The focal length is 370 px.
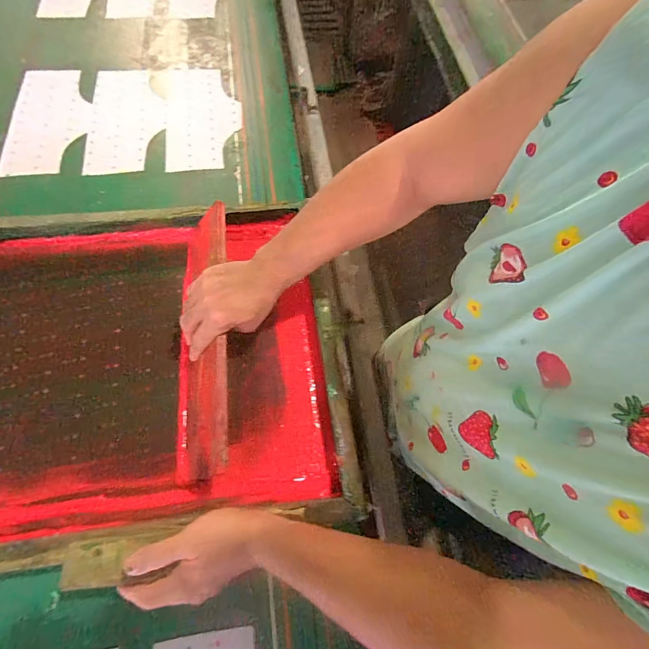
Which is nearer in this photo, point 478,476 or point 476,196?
point 478,476

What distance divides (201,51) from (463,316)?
3.106 feet

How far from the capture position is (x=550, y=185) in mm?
245

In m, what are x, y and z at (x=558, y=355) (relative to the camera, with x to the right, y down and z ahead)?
(0.160, 0.021, 0.250)

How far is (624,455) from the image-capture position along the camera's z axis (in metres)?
0.209

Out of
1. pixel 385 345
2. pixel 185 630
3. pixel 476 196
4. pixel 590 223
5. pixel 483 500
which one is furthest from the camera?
pixel 385 345

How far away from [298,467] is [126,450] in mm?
244

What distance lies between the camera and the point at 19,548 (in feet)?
1.387

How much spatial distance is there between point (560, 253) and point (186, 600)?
1.523ft

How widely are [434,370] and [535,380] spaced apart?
135mm

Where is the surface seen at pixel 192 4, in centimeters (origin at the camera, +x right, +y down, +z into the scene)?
(-34.7, -83.9, 95.7)

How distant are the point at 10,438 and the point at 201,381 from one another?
0.944 feet

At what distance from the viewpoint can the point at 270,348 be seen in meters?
0.581

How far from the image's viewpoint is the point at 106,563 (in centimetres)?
39.8

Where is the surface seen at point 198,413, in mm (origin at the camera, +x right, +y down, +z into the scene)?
(-166, 117, 482)

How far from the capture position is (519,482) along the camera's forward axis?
0.287 metres

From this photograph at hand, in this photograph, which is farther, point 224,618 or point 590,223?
point 224,618

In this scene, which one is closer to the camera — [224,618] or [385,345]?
[224,618]

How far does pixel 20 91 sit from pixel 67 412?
74.3cm

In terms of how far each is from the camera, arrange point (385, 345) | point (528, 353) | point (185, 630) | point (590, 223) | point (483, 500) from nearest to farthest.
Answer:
1. point (590, 223)
2. point (528, 353)
3. point (483, 500)
4. point (185, 630)
5. point (385, 345)

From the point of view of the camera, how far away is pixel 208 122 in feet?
2.575

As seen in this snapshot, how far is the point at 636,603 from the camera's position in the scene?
216 mm

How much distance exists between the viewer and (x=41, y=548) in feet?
1.391
